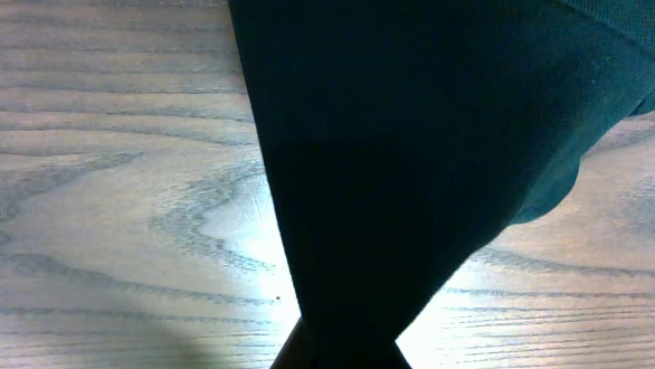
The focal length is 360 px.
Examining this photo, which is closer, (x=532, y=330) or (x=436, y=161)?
(x=436, y=161)

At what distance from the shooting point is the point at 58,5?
12.1 centimetres

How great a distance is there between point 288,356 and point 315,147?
0.266 ft

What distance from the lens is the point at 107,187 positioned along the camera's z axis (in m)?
0.15

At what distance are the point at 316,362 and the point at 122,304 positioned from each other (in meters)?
0.15

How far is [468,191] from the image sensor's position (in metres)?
0.14

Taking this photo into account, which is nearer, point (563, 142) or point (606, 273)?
point (563, 142)

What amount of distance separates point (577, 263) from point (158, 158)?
0.20 m

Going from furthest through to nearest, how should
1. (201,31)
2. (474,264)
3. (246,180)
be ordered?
(474,264), (246,180), (201,31)

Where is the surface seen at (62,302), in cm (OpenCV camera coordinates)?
(-12.6, 5.6, 17.2)

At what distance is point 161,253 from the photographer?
6.40 inches

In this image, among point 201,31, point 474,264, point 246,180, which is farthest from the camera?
point 474,264

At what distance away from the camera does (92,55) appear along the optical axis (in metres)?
0.13

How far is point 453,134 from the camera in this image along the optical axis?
0.439 feet

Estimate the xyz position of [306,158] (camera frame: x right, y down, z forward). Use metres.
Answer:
(-0.008, -0.010, 0.133)

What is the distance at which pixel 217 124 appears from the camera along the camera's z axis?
0.14 m

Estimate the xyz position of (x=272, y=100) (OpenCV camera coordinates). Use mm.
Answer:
(-20, -31, 133)

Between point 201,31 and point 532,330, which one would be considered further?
point 532,330

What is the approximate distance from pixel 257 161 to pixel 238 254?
4.6 centimetres

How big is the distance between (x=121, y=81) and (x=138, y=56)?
1.1 cm

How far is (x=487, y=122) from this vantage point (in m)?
0.13

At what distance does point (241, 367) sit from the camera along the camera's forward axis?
193 mm

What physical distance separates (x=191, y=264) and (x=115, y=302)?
0.04 m
